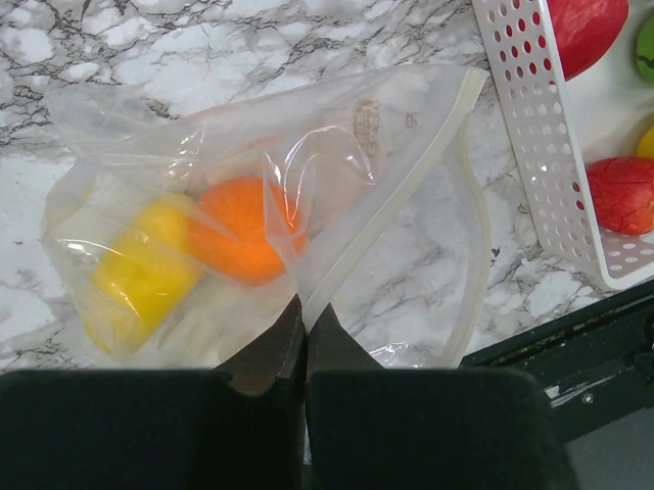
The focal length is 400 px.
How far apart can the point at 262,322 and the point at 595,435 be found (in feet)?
1.33

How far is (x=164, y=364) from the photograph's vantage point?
32.8cm

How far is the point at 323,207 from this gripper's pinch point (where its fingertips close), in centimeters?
17.6

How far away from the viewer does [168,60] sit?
286 mm

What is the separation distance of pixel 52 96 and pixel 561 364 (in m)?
0.52

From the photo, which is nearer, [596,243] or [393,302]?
[596,243]

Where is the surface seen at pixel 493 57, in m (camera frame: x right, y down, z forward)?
(0.130, -0.154, 0.318)

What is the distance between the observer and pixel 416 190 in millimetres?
342

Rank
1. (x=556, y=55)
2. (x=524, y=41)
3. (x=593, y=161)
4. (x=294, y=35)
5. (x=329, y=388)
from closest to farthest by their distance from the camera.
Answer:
1. (x=329, y=388)
2. (x=556, y=55)
3. (x=524, y=41)
4. (x=294, y=35)
5. (x=593, y=161)

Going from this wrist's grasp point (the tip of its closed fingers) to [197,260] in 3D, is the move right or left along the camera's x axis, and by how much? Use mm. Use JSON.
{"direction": "left", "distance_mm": 85}

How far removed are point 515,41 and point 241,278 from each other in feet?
0.84

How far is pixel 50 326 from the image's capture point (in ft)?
1.04

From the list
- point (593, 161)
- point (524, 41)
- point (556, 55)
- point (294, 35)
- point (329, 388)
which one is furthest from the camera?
point (593, 161)

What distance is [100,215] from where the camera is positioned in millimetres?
295

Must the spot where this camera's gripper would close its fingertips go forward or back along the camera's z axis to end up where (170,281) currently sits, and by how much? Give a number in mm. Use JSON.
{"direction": "forward", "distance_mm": 127}

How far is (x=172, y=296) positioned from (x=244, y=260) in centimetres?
6.3

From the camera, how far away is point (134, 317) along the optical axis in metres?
0.28

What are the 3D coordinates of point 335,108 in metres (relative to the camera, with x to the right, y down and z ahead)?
(0.004, -0.111, 0.313)

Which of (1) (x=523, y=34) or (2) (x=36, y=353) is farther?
(2) (x=36, y=353)

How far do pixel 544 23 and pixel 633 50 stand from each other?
0.17 metres

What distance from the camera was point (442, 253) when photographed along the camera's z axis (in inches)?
14.28

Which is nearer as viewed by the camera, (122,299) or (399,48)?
(122,299)

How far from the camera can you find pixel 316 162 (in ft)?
1.04

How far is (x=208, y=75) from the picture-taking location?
29.3 cm

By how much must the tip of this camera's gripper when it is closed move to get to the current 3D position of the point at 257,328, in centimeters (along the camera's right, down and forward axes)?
(-5.4, 4.6, 18.1)

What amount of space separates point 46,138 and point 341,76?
0.22m

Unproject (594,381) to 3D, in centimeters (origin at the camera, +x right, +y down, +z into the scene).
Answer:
(28.6, 14.2, 42.9)
